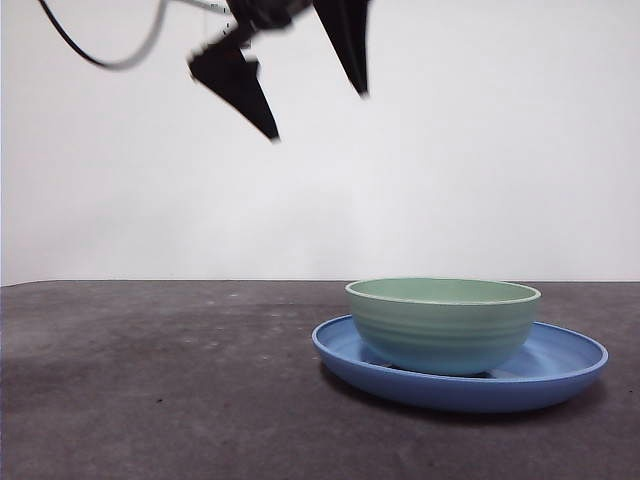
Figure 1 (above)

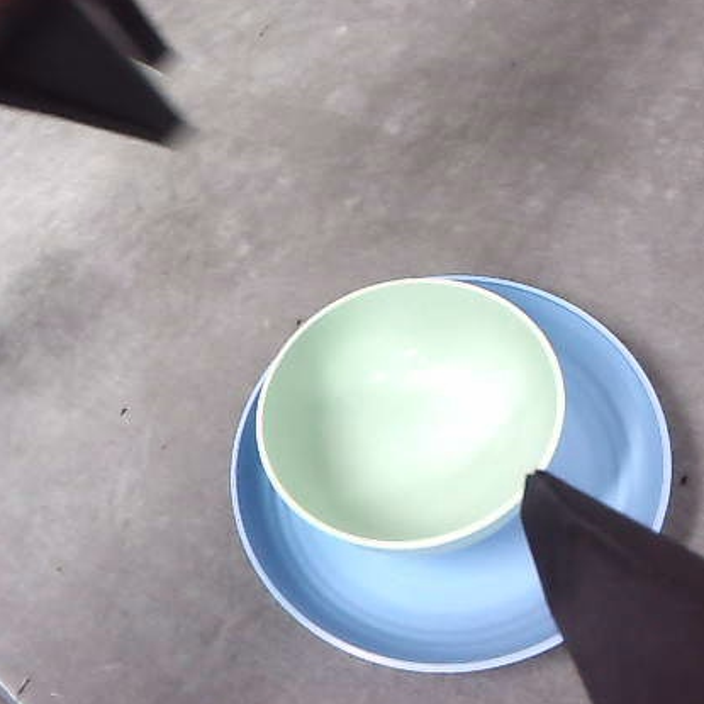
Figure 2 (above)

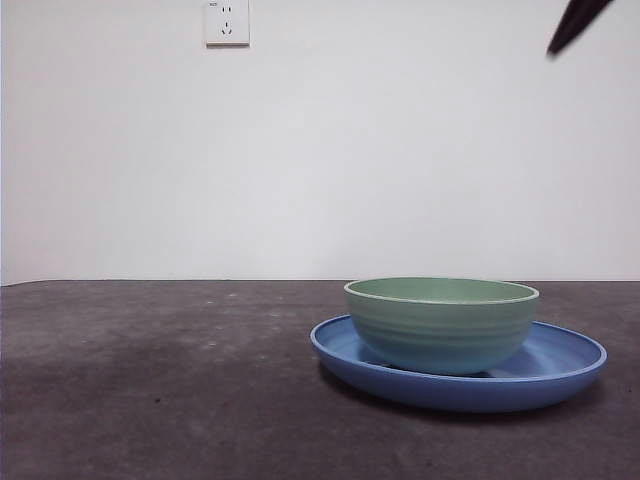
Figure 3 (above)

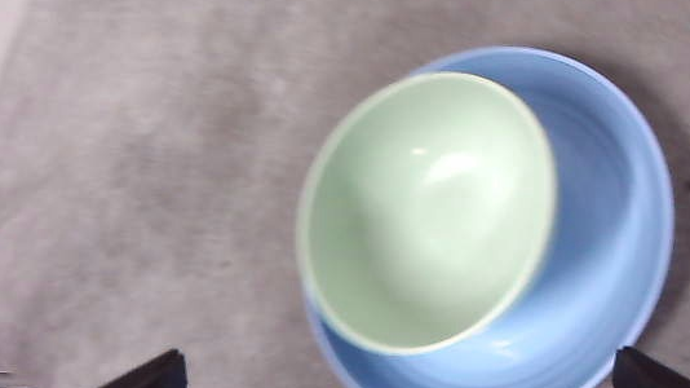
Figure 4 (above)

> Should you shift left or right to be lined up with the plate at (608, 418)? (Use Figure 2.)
Right.
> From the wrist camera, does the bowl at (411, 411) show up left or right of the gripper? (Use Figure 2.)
Right.
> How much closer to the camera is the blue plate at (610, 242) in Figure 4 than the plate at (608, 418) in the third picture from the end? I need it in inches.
2.8 in.
